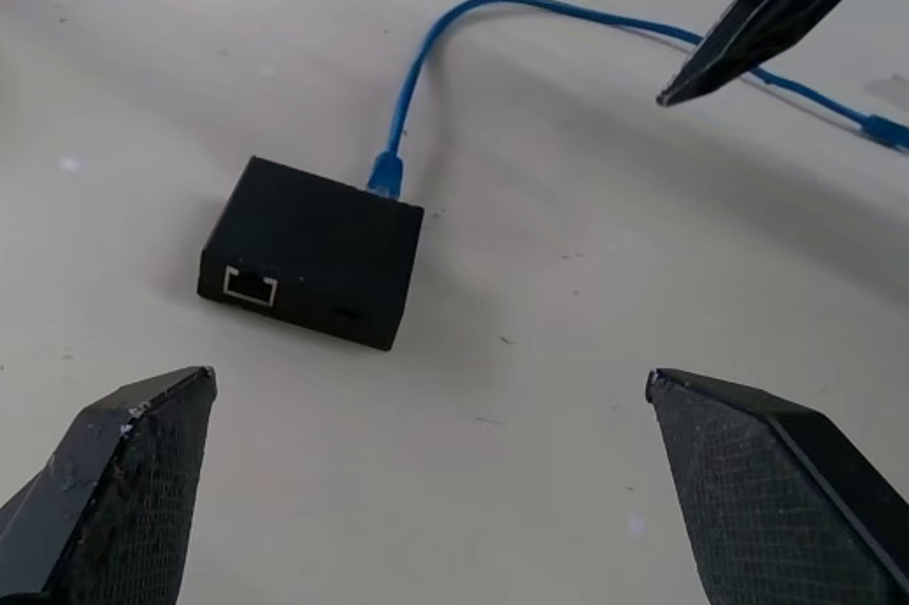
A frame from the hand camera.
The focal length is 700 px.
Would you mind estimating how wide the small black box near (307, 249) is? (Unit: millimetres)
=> ~54 mm
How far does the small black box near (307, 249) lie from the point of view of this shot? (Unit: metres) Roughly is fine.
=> ~0.19 m
